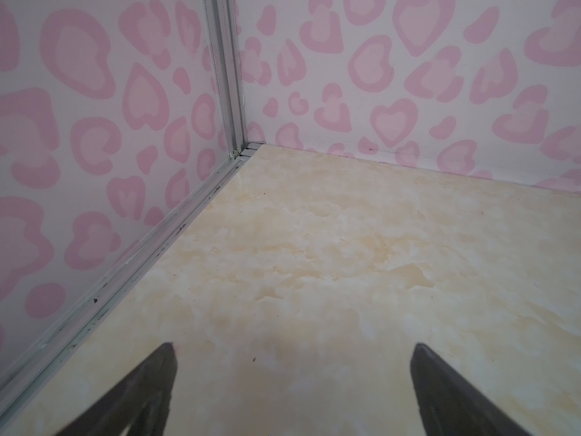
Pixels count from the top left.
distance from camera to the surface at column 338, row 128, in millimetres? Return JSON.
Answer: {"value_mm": 450}
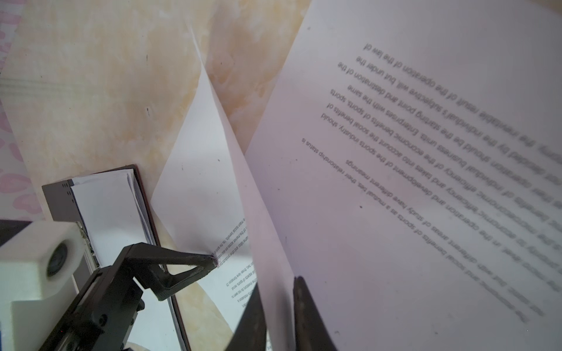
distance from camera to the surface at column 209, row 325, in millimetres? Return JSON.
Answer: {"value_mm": 241}
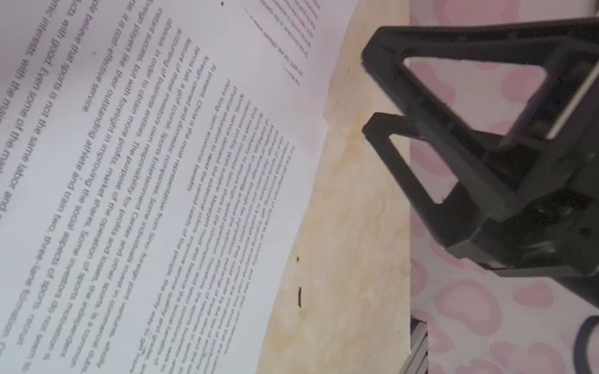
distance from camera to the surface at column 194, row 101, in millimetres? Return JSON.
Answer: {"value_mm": 188}
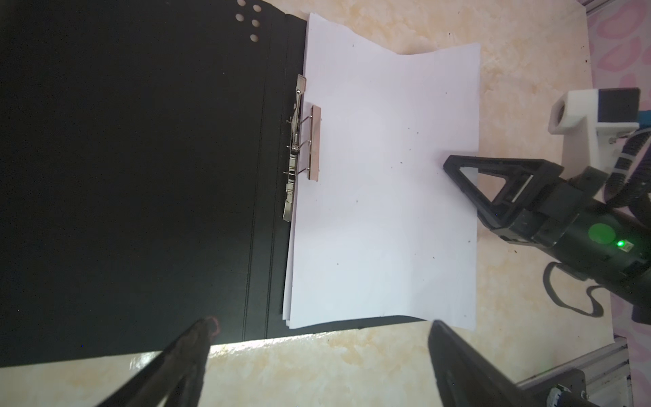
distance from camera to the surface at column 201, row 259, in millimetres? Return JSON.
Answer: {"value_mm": 195}
